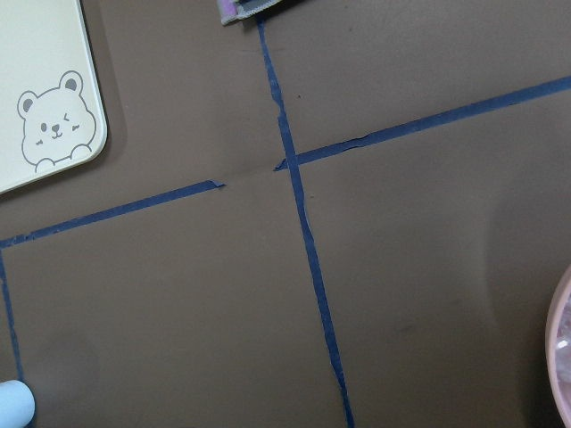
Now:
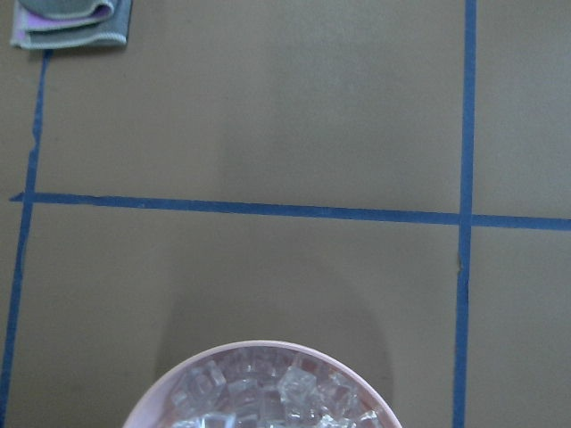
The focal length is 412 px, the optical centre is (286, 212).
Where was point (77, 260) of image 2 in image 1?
[363, 206]
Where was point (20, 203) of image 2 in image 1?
[286, 170]
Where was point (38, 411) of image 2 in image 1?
[375, 361]
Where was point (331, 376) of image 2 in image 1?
out of view
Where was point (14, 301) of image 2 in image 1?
[314, 263]
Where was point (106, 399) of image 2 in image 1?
[444, 332]
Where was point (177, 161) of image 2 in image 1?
[437, 70]
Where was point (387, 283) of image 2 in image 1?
out of view
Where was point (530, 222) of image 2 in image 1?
out of view
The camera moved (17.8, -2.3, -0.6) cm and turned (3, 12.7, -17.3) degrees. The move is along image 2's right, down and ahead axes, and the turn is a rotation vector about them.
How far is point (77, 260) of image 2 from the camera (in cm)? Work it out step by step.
Same point in image 1: (363, 206)
Lens distortion: small
With the camera's turn undone = (363, 206) rotated by (-3, -12.7, 17.3) degrees = (267, 236)
Parallax in x = 267 - 77 = 190 px
Pixels from centre = 267 - 286 = -19 px
Depth = (focal length * move right - pixels from centre * move ahead) / parallax = (412 * 17.8 - (-19) * (-0.6)) / 190 = (7333.6 - 11.4) / 190 = 7322.2 / 190 = 38.5 cm
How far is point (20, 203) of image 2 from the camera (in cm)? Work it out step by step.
Same point in image 1: (286, 170)
Lens distortion: small
With the camera's turn undone = (286, 170) rotated by (-3, -12.7, 17.3) degrees = (204, 179)
Parallax in x = 204 - 20 = 184 px
Pixels from centre = 204 - 286 = -82 px
Depth = (focal length * move right - pixels from centre * move ahead) / parallax = (412 * 17.8 - (-82) * (-0.6)) / 184 = (7333.6 - 49.2) / 184 = 7284.4 / 184 = 39.6 cm
